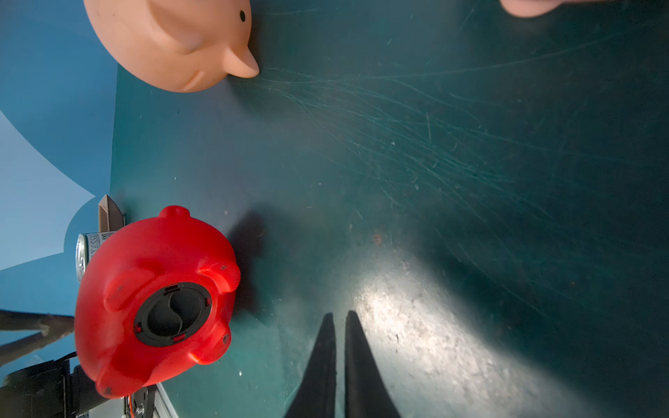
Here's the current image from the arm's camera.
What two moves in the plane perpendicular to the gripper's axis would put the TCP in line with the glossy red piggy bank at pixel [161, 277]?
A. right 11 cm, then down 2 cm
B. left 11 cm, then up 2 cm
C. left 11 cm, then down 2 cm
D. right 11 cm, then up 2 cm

C

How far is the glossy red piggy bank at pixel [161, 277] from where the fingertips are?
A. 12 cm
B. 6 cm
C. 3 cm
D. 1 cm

A

